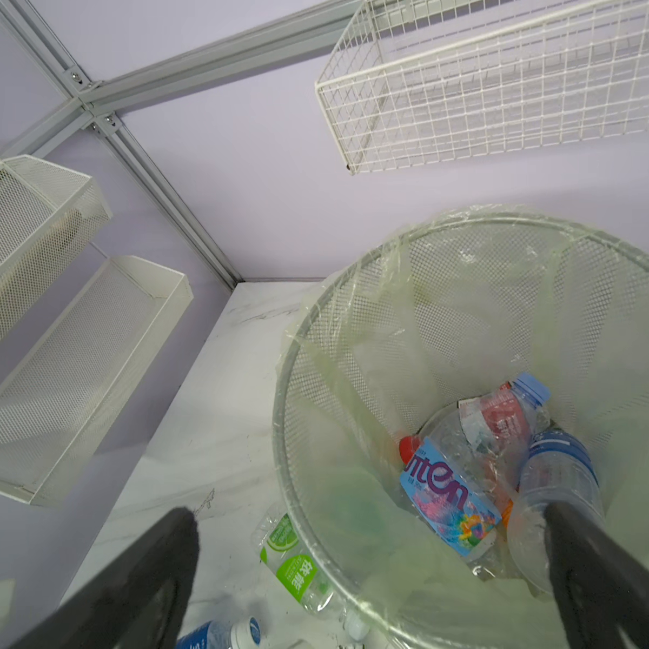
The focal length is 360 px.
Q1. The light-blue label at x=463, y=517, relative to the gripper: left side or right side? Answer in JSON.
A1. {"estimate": "right"}

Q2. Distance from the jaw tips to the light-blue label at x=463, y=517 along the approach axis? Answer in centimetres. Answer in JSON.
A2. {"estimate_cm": 14.9}

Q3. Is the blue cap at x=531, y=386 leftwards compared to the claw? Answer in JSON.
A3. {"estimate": false}

